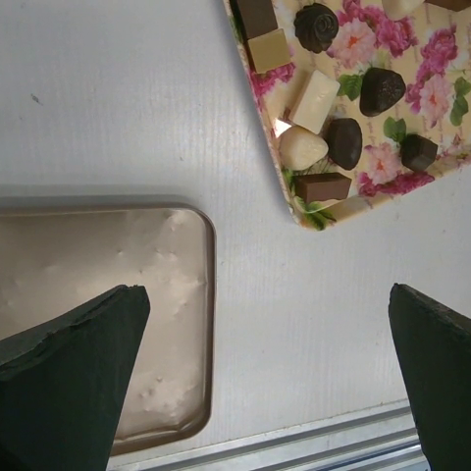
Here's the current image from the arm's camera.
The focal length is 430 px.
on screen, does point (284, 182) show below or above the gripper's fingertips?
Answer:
In the 2D image, point (284, 182) is above the gripper's fingertips.
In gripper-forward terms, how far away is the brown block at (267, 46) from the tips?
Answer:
Estimated 17.4 cm.
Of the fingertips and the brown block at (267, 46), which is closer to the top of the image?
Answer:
The brown block at (267, 46) is nearer the top of the image than the fingertips.
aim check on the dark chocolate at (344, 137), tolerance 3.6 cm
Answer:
nope
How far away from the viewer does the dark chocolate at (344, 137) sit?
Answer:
I'd say 29.0 cm.
